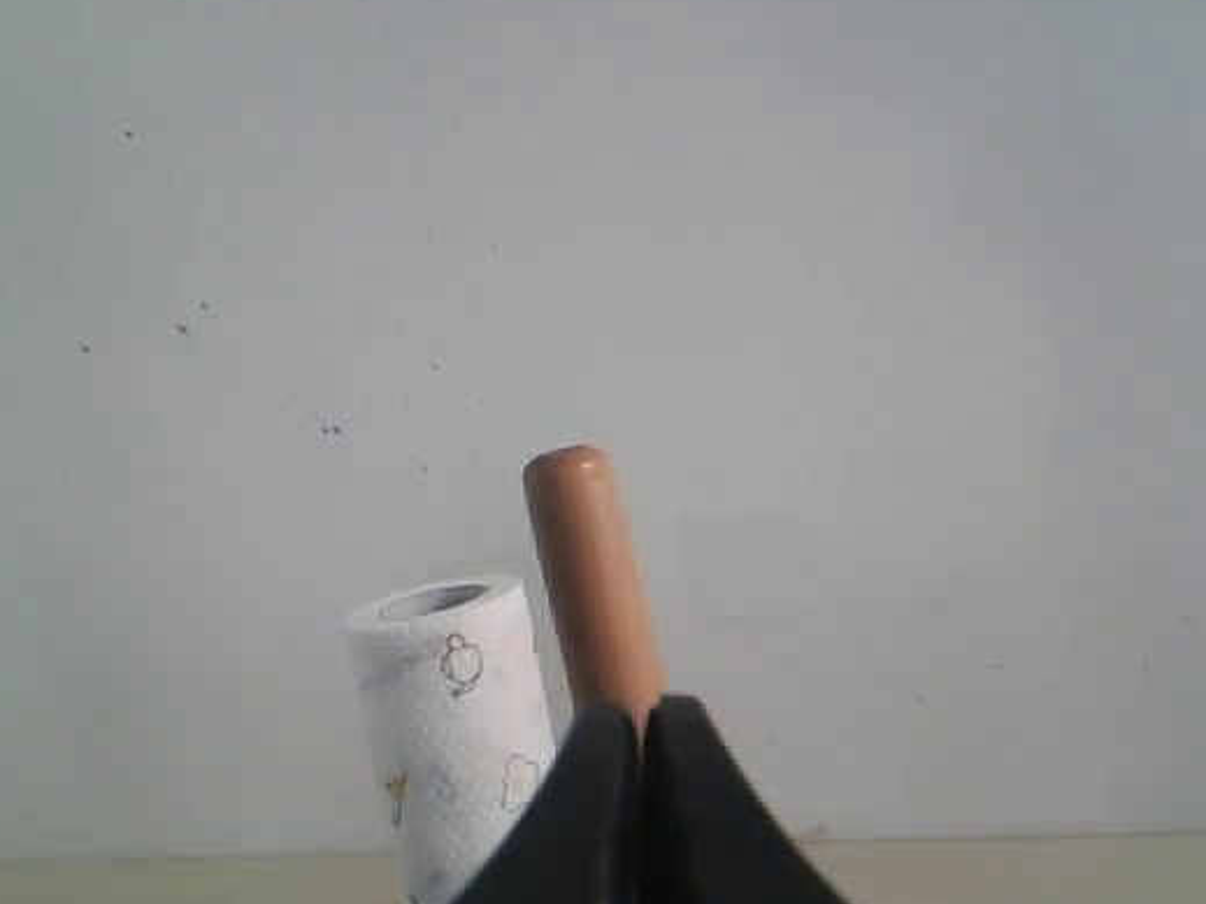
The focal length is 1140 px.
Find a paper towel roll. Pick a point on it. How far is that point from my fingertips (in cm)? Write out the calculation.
Where the fingertips would meet: pixel (642, 779), depth ≈ 12.0 cm
Paper towel roll: pixel (442, 651), depth ≈ 50.6 cm
Forward = object depth - fingertip depth = 50.6 - 12.0 = 38.6 cm
Right of the fingertips ≈ -9.0 cm
Down from the fingertips ≈ 4.6 cm
Distance = sqrt(forward^2 + right^2 + down^2) = sqrt(38.6^2 + (-9.0)^2 + 4.6^2) = 39.9 cm
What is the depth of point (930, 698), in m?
0.709
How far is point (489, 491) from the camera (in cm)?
76.8
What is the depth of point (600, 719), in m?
0.110
